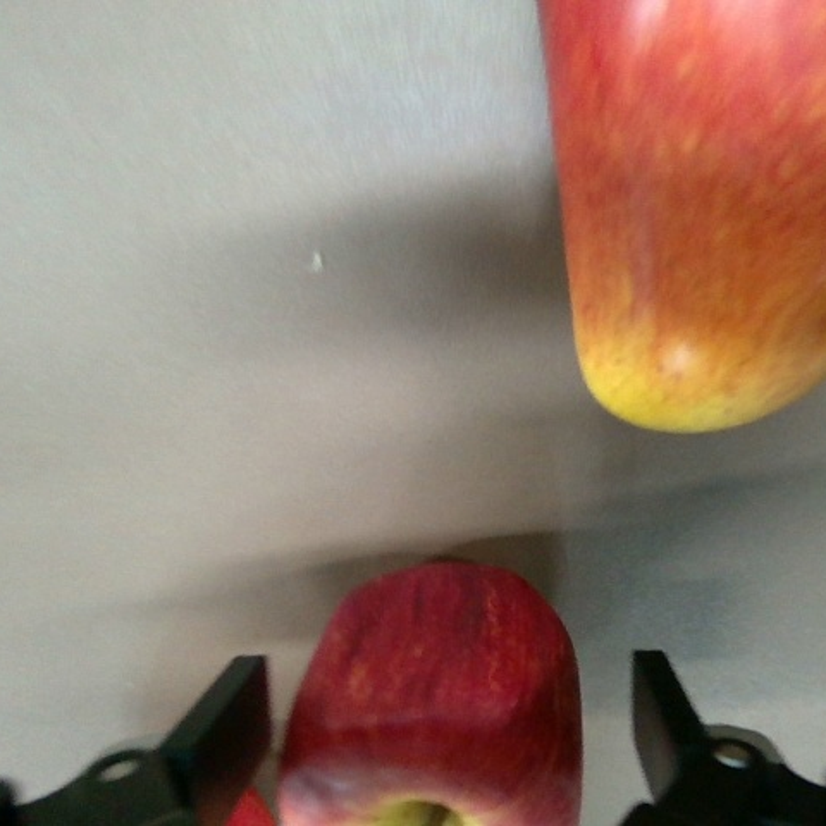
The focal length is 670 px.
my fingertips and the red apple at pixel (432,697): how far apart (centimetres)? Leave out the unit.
4.0
